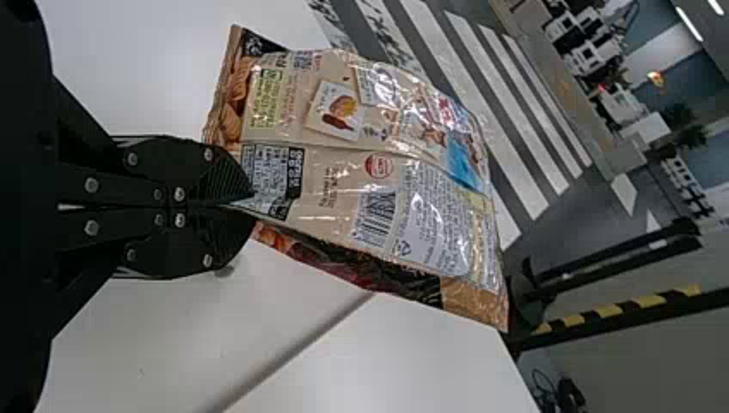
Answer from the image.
Verify: the spot at pixel (148, 73) has smaller depth from the camera than the spot at pixel (449, 360). Return a boolean.
True
Verify: the spot at pixel (592, 203) has smaller depth from the camera than the spot at pixel (575, 386). Return a boolean.
False
Verify: the spot at pixel (609, 107) has smaller depth from the camera than the spot at pixel (559, 326). Return a boolean.
False
